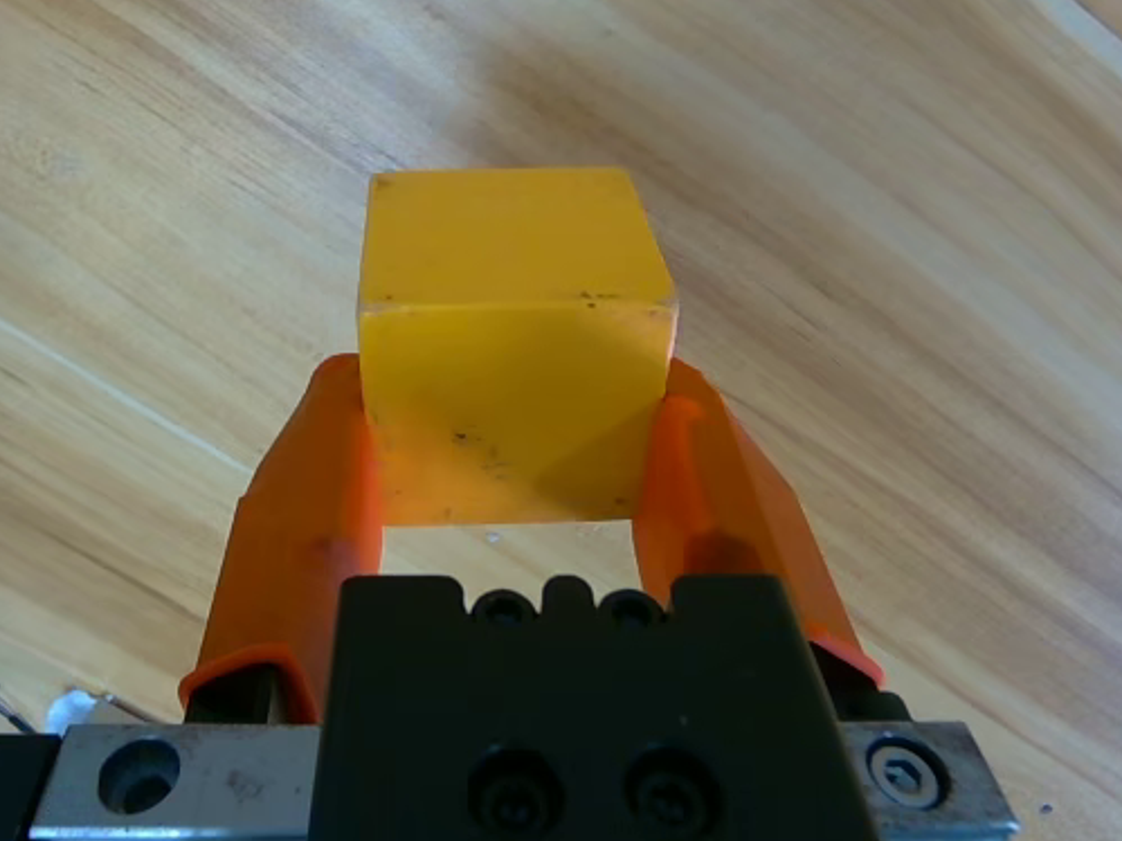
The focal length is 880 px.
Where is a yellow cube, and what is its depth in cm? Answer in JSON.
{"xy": [516, 295], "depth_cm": 11.7}
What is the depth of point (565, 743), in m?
0.067
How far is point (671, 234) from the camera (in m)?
0.219
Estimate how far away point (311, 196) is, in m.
0.223
